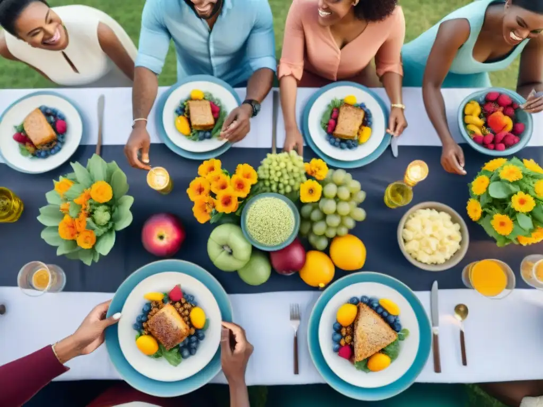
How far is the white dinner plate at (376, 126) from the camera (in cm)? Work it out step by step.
Edge pixels: (347, 82), (347, 161)
Physical span ≈ 24.7 cm
Span in the image = 161 − 82 = 79 px
Focal length ≈ 340 px
Distance = focal length × physical span / span in the image = 340 × 24.7 / 79 = 106.3 cm
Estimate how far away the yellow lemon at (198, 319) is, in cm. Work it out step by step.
Edge pixels: (197, 306), (197, 329)
Physical span ≈ 6.1 cm
Span in the image = 329 − 306 = 23 px
Distance = focal length × physical span / span in the image = 340 × 6.1 / 23 = 90.2 cm
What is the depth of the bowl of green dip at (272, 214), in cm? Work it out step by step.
Edge pixels: (240, 222), (300, 222)
Physical span ≈ 14.8 cm
Span in the image = 300 − 240 = 60 px
Distance = focal length × physical span / span in the image = 340 × 14.8 / 60 = 83.9 cm
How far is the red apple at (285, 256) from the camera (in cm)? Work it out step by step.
Edge pixels: (273, 267), (305, 250)
Physical span ≈ 9.7 cm
Span in the image = √((305 − 273)² + (267 − 250)²) = 36 px
Distance = focal length × physical span / span in the image = 340 × 9.7 / 36 = 91.6 cm
